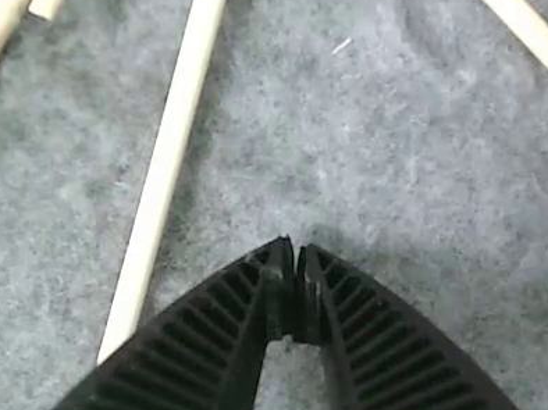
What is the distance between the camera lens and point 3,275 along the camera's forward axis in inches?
5.27

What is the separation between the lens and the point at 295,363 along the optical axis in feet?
0.442

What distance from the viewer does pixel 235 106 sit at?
126 millimetres

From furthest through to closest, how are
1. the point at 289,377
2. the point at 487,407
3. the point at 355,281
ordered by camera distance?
the point at 289,377
the point at 355,281
the point at 487,407

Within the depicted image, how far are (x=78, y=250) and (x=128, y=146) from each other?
0.077 feet

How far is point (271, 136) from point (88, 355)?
5.8 cm

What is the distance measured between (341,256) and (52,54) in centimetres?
7.0

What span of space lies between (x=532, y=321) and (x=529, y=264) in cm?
1.2

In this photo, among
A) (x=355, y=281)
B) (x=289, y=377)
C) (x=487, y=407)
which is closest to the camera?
(x=487, y=407)

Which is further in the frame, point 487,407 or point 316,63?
point 316,63

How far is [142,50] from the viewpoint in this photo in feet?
0.410

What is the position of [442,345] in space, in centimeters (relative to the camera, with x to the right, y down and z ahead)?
(2.6, 2.2, 9.6)

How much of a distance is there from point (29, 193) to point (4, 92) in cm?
2.0

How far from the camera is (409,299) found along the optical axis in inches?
5.20

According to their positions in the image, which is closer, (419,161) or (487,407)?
(487,407)

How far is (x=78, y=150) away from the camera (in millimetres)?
129

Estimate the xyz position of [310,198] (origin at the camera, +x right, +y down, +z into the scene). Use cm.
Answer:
(0.8, -0.1, 12.9)

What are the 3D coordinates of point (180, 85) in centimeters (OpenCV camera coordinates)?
(-1.8, -2.3, 12.2)

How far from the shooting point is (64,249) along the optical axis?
13.2 cm

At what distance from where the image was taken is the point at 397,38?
12.2 cm

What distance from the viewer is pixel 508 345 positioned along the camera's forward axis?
0.132 metres

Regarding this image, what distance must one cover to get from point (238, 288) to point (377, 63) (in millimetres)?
52
